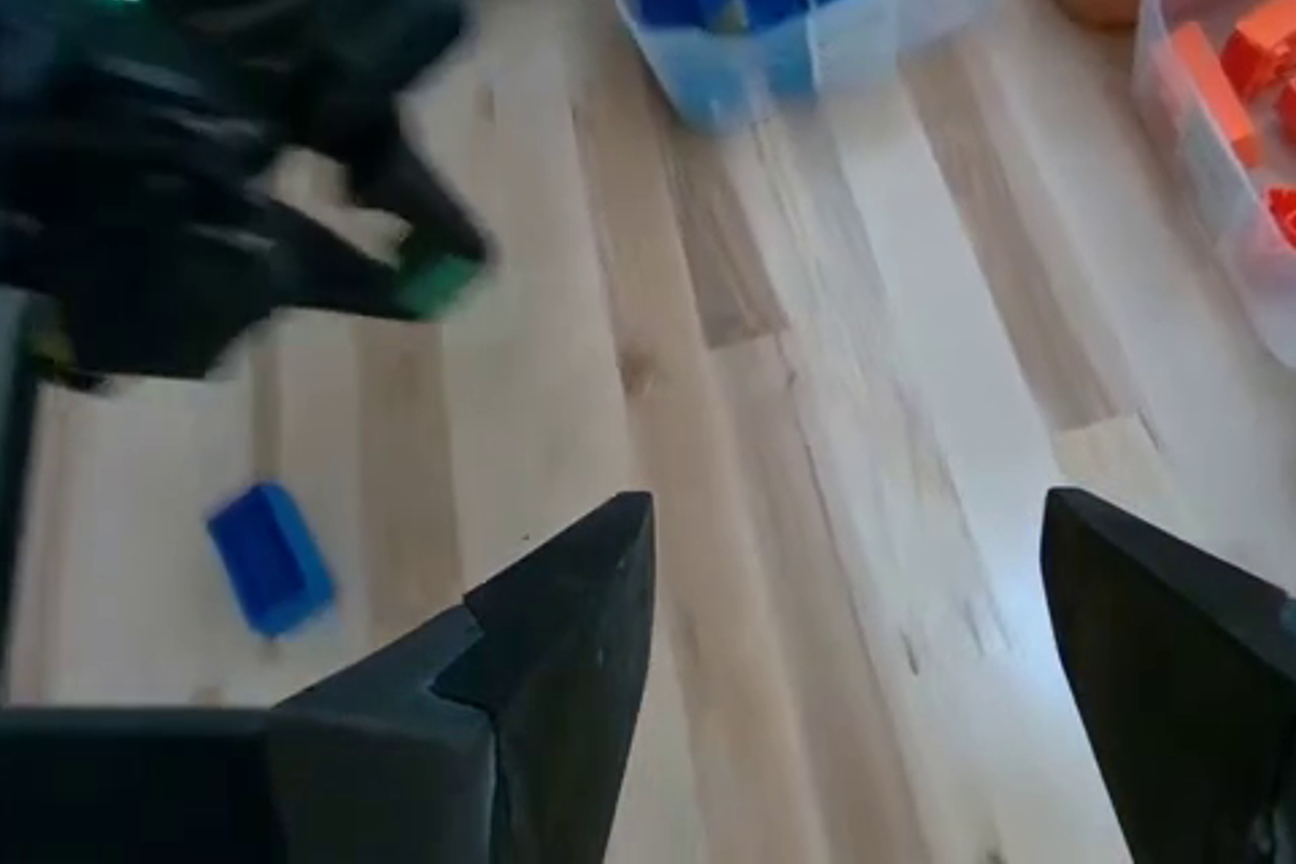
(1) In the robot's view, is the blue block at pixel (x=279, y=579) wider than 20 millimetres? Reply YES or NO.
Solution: YES
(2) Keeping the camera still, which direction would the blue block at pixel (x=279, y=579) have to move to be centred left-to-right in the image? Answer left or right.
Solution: right
